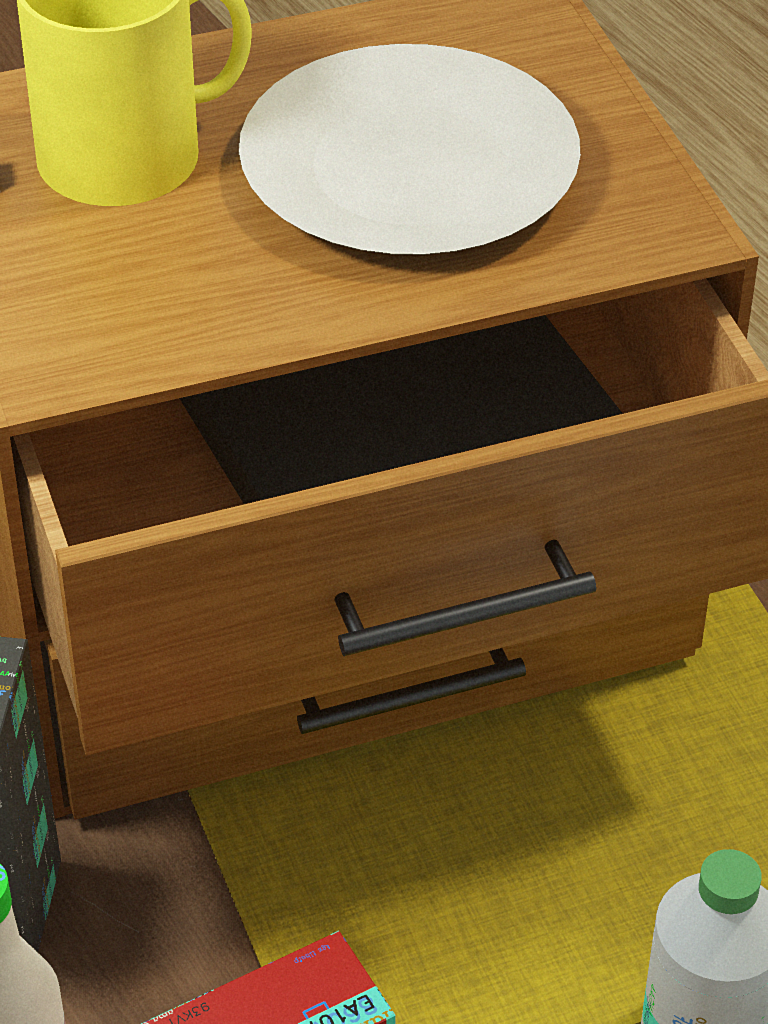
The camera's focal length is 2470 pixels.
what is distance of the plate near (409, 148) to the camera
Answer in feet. 4 feet
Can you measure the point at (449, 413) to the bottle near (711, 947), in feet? 1 foot
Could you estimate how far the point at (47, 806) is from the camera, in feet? 4 feet
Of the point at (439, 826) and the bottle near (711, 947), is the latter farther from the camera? No
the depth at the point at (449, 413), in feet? 5 feet
